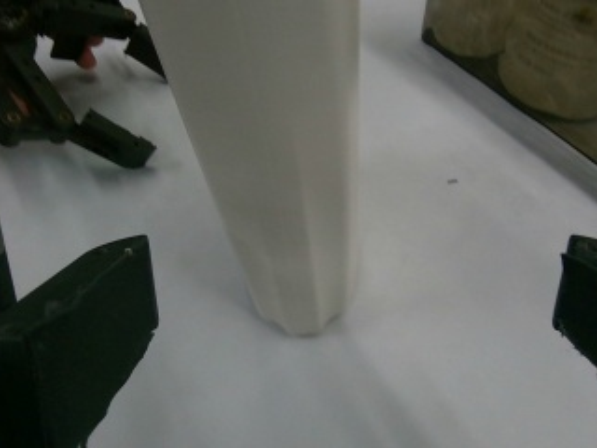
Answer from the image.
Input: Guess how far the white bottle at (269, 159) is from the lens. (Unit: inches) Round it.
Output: about 4 in
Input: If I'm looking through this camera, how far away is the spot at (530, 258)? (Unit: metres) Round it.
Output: about 0.20 m
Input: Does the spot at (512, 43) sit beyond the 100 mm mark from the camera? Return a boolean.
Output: true
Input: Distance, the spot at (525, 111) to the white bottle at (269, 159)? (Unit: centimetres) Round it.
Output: about 21 cm
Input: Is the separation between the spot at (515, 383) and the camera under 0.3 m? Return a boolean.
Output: true
